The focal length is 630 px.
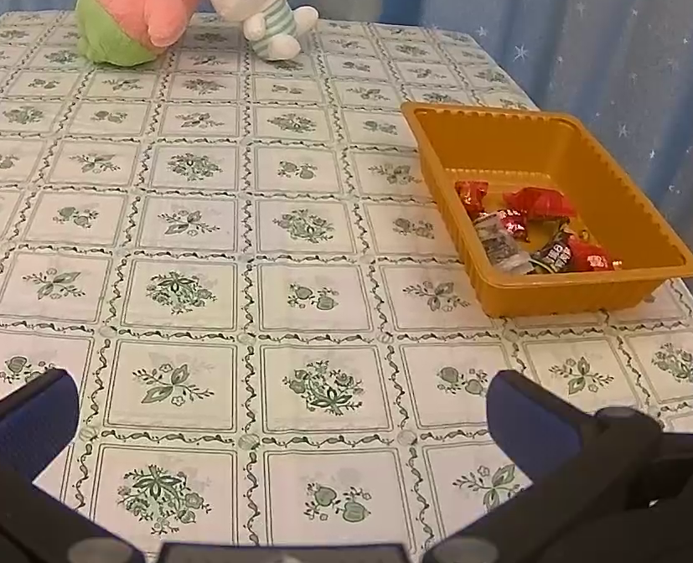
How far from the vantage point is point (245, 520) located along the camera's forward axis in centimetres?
33.5

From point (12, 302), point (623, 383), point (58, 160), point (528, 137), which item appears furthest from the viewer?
point (528, 137)

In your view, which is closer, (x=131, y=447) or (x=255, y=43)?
(x=131, y=447)

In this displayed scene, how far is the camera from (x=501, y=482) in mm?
377

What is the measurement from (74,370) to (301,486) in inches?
6.62

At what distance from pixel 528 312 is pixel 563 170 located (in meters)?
0.24

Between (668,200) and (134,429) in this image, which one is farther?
(668,200)

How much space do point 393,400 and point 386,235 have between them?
0.18 meters

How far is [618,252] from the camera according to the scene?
1.824 ft

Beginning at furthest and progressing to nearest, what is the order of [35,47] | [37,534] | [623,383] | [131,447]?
1. [35,47]
2. [623,383]
3. [131,447]
4. [37,534]

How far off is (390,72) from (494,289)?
483mm

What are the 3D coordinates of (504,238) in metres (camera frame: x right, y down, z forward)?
(0.133, -0.035, 0.514)

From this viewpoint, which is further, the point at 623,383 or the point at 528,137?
the point at 528,137

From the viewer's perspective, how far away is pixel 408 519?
351mm

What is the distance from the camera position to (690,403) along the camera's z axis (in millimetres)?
443

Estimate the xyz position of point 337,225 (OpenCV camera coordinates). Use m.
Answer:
(-0.008, -0.049, 0.548)

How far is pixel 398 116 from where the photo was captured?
28.07 inches

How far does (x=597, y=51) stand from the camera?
102.4 centimetres

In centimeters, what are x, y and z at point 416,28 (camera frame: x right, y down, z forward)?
(12.2, -41.3, 97.1)

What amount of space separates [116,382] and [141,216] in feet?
0.59

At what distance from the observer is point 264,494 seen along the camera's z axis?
35.0 centimetres

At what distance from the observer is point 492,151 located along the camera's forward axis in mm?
643

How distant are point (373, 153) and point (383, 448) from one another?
13.82 inches
